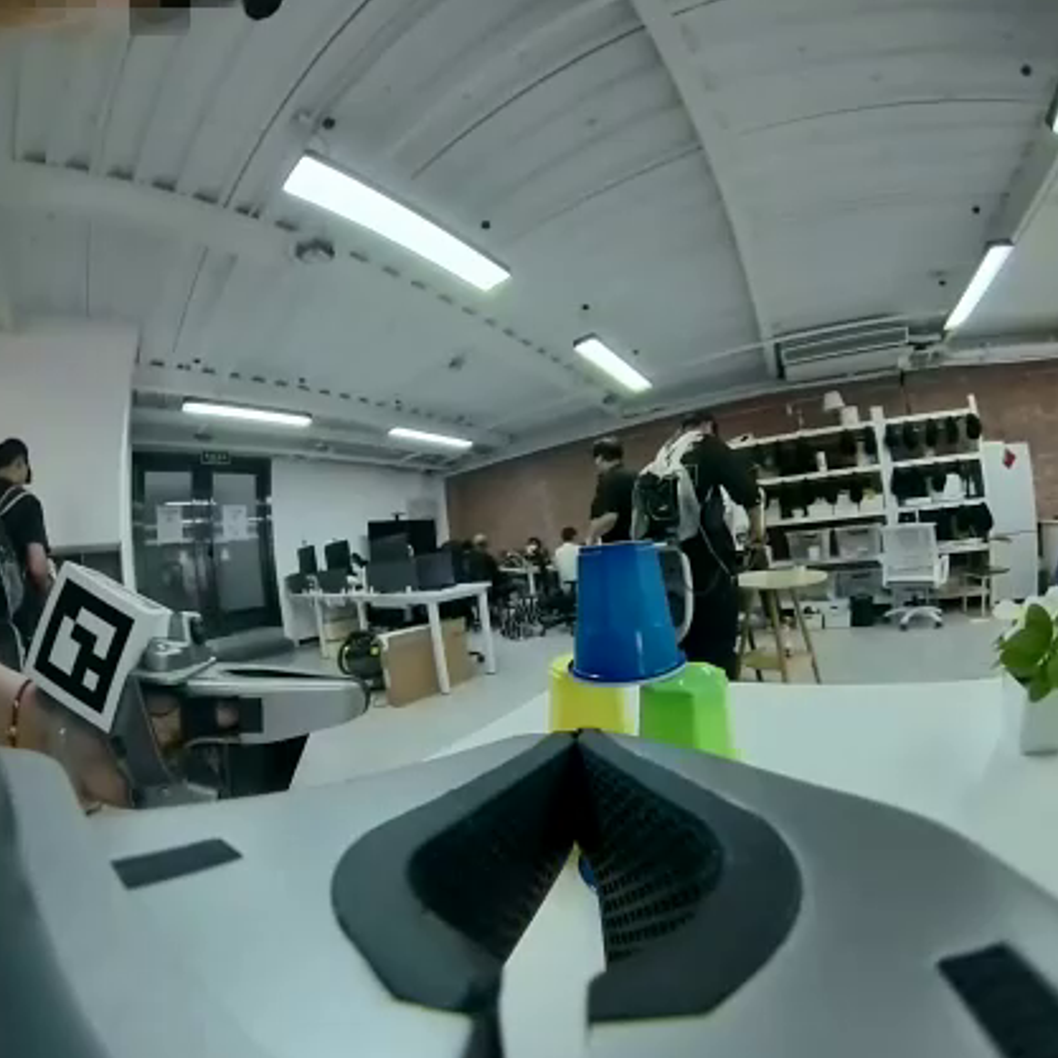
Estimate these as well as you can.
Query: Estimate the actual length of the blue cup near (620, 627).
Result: 7.6 centimeters.
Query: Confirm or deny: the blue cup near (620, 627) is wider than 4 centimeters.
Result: Yep.
